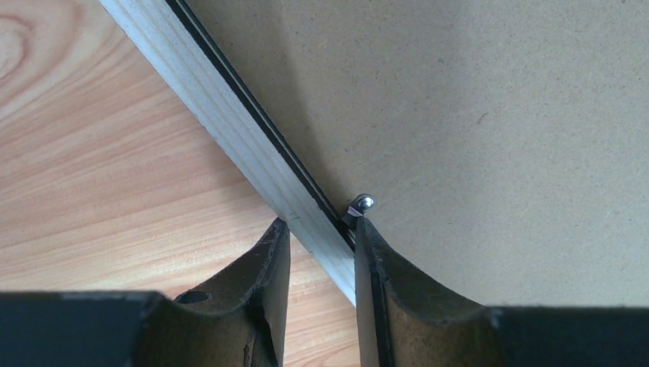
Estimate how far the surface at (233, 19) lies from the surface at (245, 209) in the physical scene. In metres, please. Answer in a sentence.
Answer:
From the surface at (245, 209) to the surface at (233, 19) it is 0.075 m.
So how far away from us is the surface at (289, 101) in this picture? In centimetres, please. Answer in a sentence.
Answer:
The z-distance from the camera to the surface at (289, 101) is 12.9 cm.
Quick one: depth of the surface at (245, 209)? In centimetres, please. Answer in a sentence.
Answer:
Along the camera's viewing axis, the surface at (245, 209) is 15.7 cm out.
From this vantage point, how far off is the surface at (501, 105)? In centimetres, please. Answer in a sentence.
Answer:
The surface at (501, 105) appears at a camera distance of 13.3 cm.
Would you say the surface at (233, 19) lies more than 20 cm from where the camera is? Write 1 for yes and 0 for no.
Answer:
0
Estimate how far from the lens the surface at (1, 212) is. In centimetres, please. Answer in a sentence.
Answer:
Looking through the camera, the surface at (1, 212) is about 15.0 cm away.
